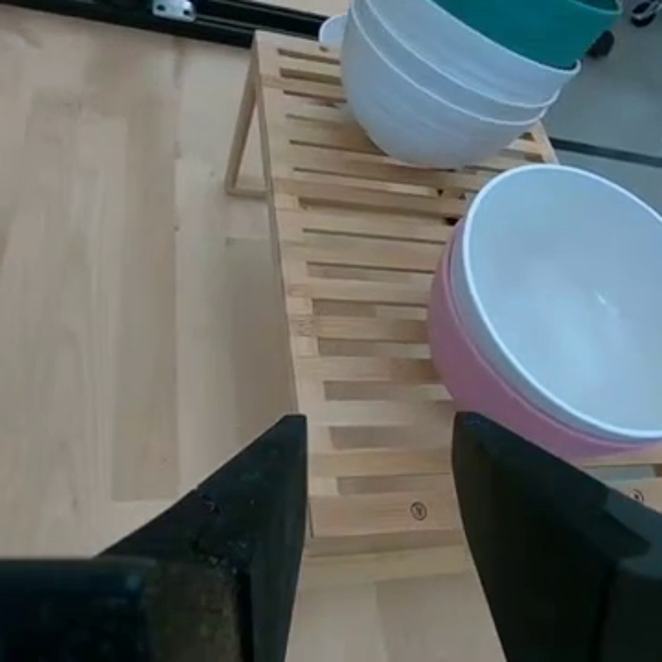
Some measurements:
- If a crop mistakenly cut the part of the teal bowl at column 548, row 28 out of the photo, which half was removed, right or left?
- Right.
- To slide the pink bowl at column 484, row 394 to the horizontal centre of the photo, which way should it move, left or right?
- Left.
